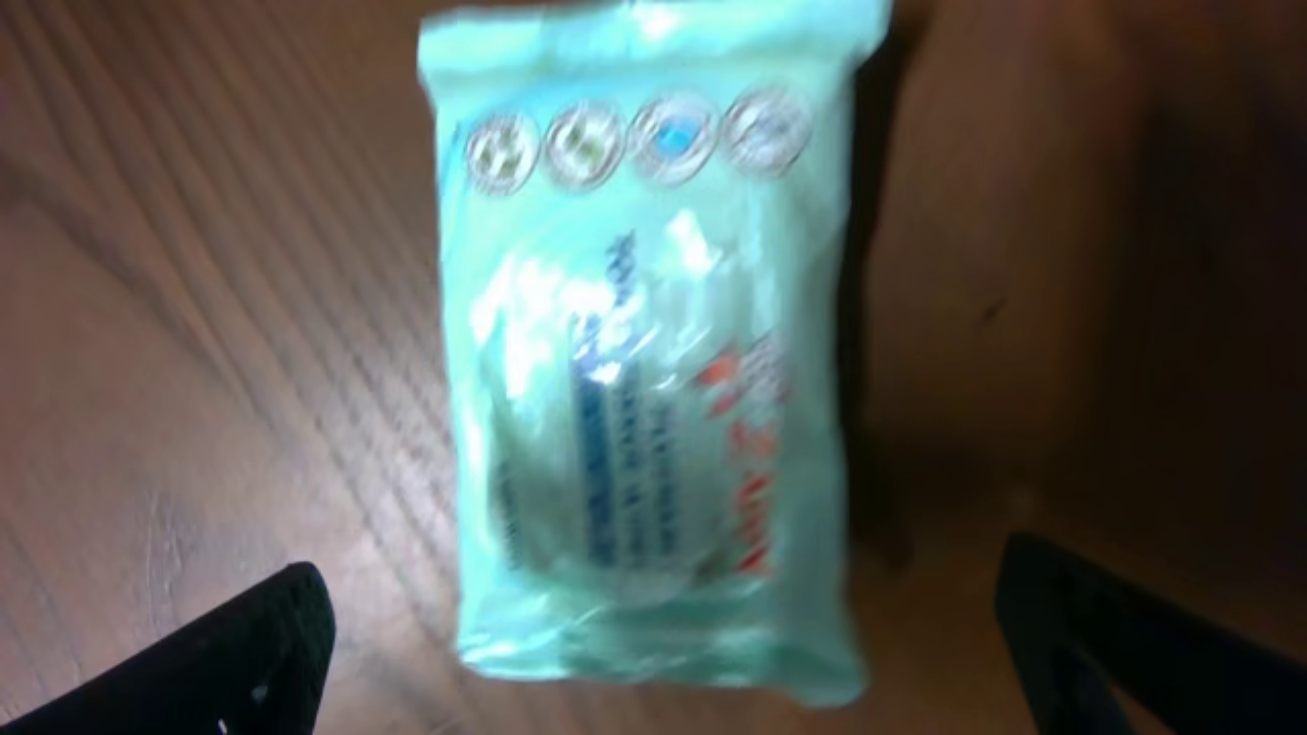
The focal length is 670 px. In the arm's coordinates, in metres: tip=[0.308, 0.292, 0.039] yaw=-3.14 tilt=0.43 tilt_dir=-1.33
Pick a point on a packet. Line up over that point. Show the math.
Packet: at (644, 350)
Spot straight below the gripper: (658, 568)
Error right in the picture ≈ -0.002 m
Error up in the picture ≈ 0.037 m
Picture right, in the arm's axes = (cos(yaw), sin(yaw)) = (cos(-3.14), sin(-3.14)) = (-1.000, -0.002)
Picture up, in the arm's axes = (-sin(yaw), cos(yaw)) = (0.002, -1.000)
Move = error right * picture right + error up * picture up = -0.002 * (-1.000, -0.002) + 0.037 * (0.002, -1.000) = (0.002, -0.037) m
Target = tip + move = (0.308, 0.292) + (0.002, -0.037) = (0.310, 0.255) m
Length of the move = sqrt(0.002^2 + (-0.037)^2) = 0.037 m
Lined up to begin with (within 0.02 m)? 0.037 >= 0.02, so no
